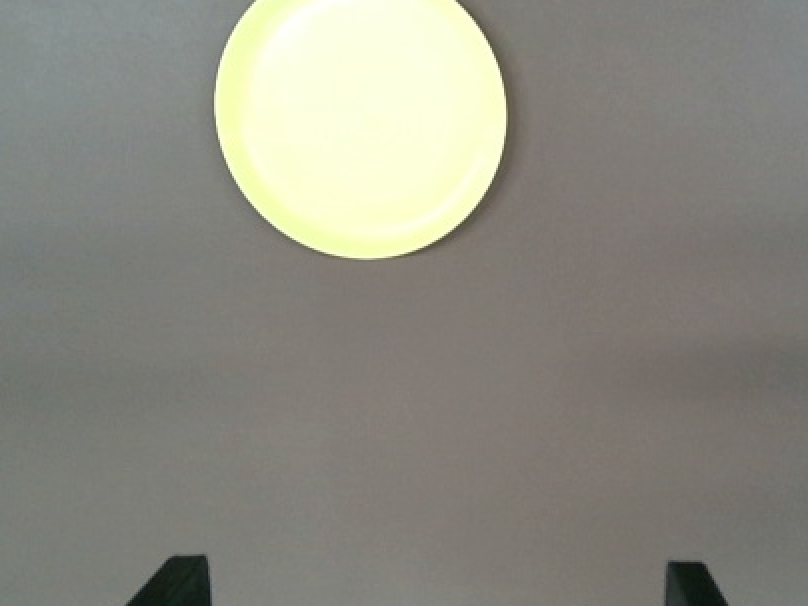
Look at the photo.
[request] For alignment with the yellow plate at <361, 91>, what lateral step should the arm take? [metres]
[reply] 0.073 meters to the left
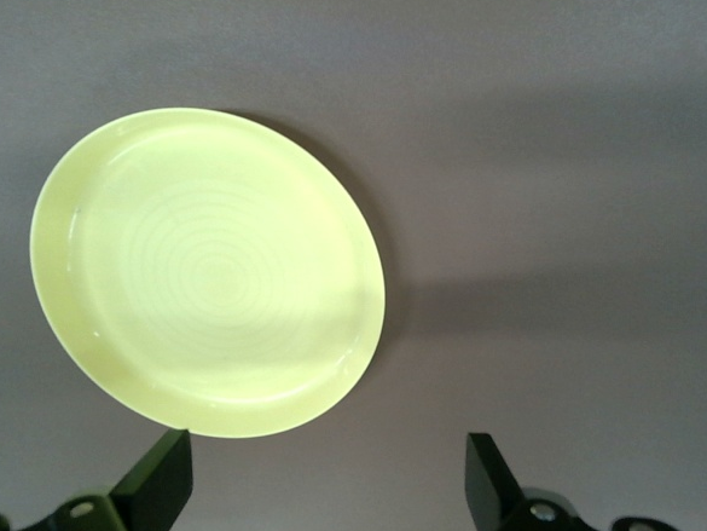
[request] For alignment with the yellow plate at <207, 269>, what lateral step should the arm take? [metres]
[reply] 0.073 meters to the left
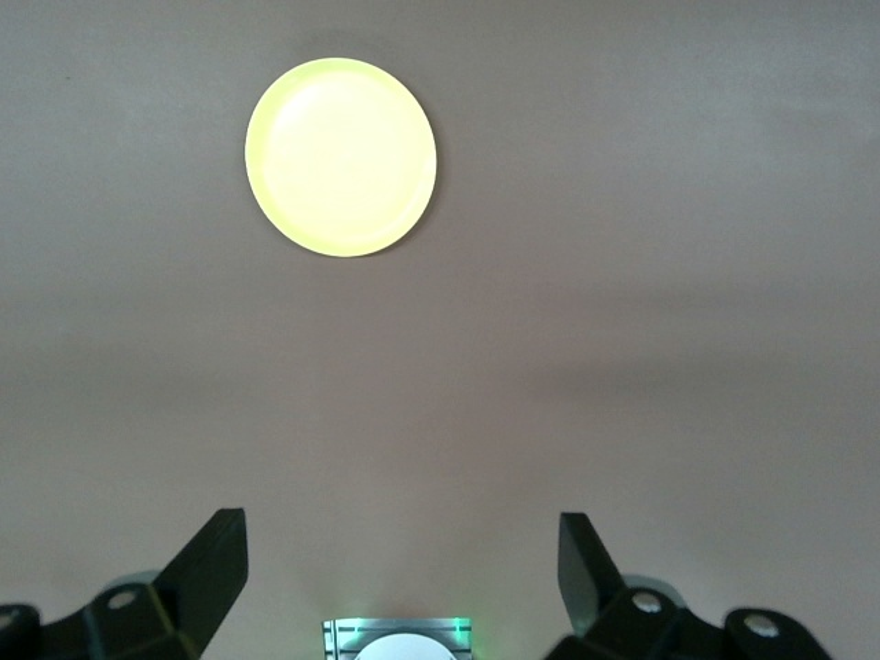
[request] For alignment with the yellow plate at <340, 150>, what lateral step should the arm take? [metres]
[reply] 0.088 meters to the left
